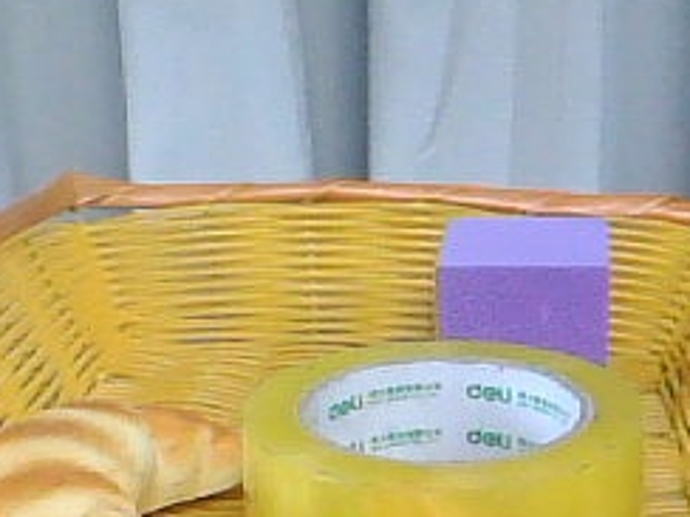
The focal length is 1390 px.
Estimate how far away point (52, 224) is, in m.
0.529
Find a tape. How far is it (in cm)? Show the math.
Position in the image: (394, 484)
Edges: (243, 448), (641, 469)
Size in the image = √((641 − 243)² + (469 − 448)²) = 399 px
Real size ≈ 10.3 cm
Distance from the camera = focal length × real size / size in the image = 1390 × 10.3 / 399 = 35.9 cm
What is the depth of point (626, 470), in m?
0.354
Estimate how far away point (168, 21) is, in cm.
67.9
